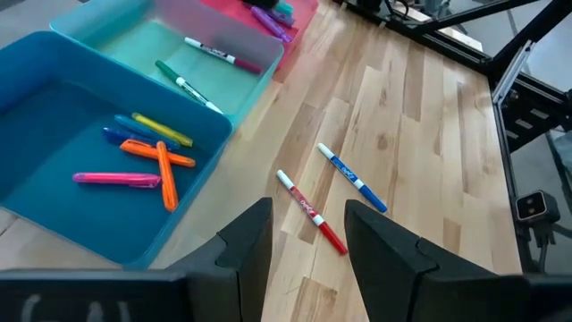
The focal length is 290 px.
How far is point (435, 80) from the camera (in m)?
0.659
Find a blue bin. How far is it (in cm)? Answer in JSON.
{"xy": [66, 88], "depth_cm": 37.2}
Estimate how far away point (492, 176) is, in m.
0.529
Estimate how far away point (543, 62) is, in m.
2.835
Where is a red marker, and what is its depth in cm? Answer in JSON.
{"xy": [318, 220], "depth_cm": 37.0}
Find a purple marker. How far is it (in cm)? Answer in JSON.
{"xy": [259, 13], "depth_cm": 57.4}
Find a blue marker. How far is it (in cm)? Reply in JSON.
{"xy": [130, 123], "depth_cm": 36.0}
